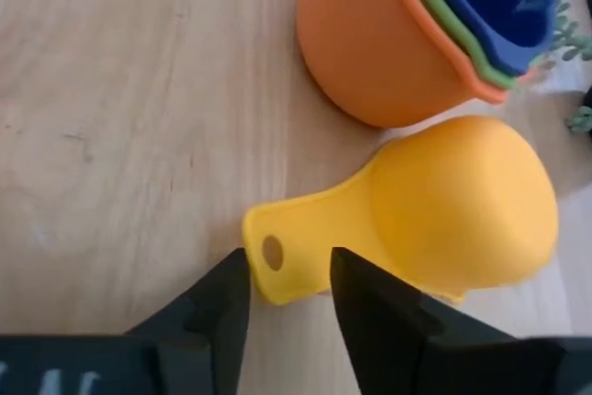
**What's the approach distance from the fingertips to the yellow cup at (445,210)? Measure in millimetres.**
around 11 millimetres

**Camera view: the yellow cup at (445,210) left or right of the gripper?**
right

